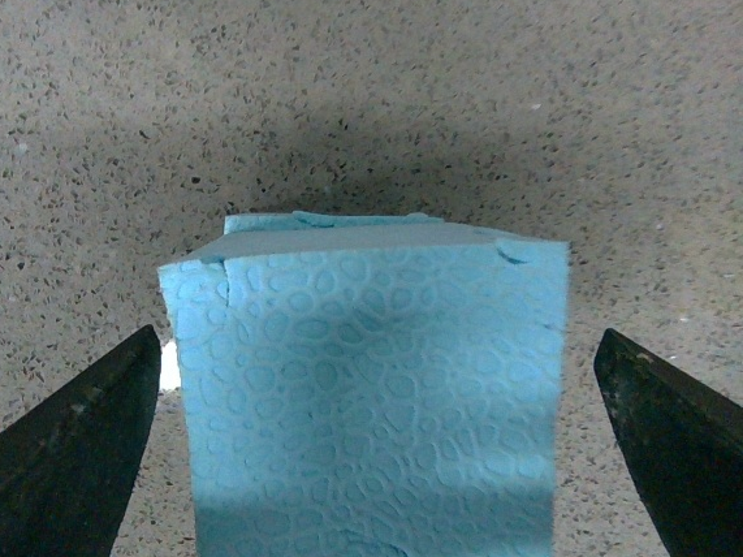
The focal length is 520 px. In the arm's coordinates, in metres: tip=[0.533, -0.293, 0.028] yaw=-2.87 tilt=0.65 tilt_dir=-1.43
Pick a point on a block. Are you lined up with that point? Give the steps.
Block: pixel (371, 359)
Going straight down, the gripper lands at: (378, 347)
Offset right in the image ≈ -0.006 m
Offset up in the image ≈ 0.000 m
Image right, in the arm's axes = (cos(yaw), sin(yaw)) = (cos(-2.87), sin(-2.87)) = (-0.963, -0.268)
Image up, in the arm's axes = (-sin(yaw), cos(yaw)) = (0.268, -0.963)
Move = offset right × image right + offset up × image up = -0.006 × (-0.963, -0.268) + 0.000 × (0.268, -0.963) = (0.006, 0.002) m
Goal = tip + move = (0.533, -0.293) + (0.006, 0.002) = (0.539, -0.291) m
Length of the move = √(0.006² + 0.002²) = 0.006 m
Lined up (within 0.02 m)? 0.006 < 0.02, so yes
